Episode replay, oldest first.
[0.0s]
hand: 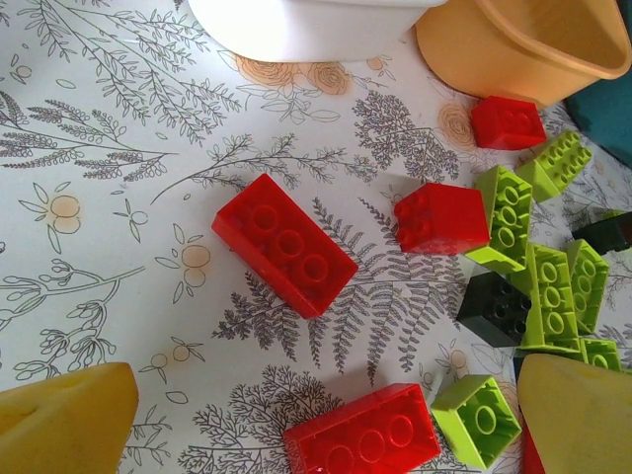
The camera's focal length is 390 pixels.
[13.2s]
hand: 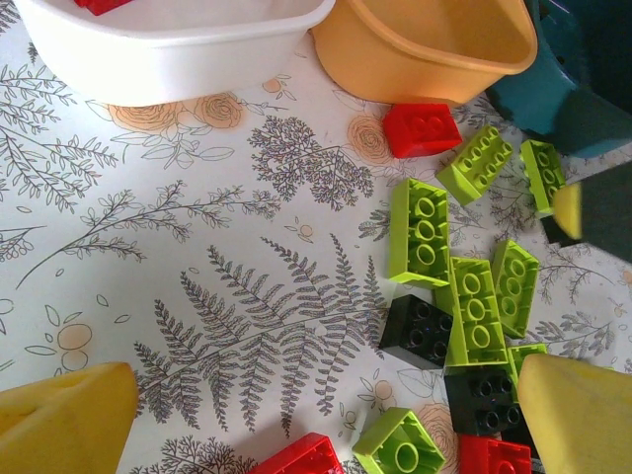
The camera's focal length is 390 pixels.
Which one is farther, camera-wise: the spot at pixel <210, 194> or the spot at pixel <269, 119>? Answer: the spot at pixel <269, 119>
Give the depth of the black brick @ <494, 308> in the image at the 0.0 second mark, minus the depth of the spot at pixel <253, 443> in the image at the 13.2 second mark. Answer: 0.031 metres
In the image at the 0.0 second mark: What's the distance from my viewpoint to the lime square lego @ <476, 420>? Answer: 0.186 metres
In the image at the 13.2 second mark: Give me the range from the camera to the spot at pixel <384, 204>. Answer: 0.257 metres
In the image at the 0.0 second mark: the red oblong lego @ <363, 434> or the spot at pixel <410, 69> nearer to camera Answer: the red oblong lego @ <363, 434>
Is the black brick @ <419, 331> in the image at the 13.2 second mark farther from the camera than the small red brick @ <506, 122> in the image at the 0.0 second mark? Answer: no
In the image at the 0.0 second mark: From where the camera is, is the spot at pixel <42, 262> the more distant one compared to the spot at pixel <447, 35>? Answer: no
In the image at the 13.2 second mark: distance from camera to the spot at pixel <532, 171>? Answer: 0.320 metres
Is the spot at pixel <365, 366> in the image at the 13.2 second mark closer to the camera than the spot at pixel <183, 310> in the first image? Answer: no
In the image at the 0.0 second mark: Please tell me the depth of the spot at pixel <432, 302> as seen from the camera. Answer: 0.225 metres
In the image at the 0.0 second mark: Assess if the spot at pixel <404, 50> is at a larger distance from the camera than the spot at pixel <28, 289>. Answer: yes
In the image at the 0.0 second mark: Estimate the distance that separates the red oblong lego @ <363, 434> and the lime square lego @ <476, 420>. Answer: 0.063 metres
